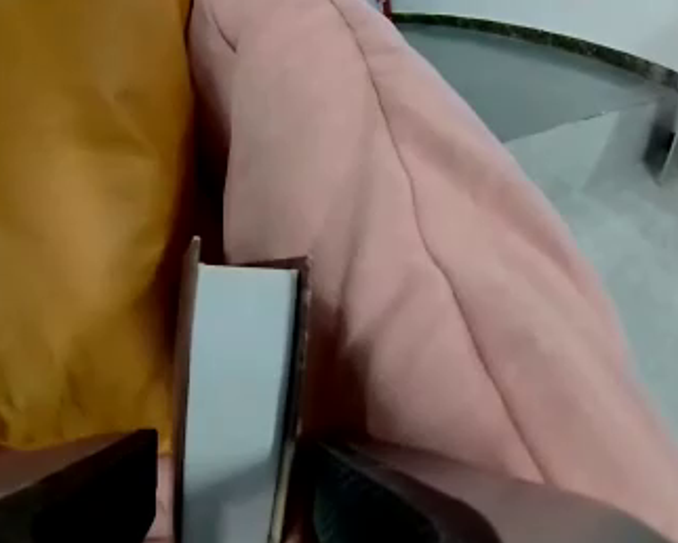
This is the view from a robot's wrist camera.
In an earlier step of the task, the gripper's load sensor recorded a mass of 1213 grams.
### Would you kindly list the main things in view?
Yellow item, pink fabric, pale block-like object, gripper fingers, grey surface.

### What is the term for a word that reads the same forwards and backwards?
Such a word is called a palindrome.

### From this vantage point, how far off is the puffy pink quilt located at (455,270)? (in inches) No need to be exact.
4 inches

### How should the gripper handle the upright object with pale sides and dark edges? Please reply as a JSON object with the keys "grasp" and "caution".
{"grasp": "Close the jaws gently on its two opposite dark sides.", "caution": "Avoid catching the surrounding fabric while lifting it."}

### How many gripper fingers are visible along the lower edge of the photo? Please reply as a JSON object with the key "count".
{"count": 2}

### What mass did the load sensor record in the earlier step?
The load sensor recorded a mass of 1213 grams.

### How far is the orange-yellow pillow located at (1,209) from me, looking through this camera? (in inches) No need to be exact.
5 inches

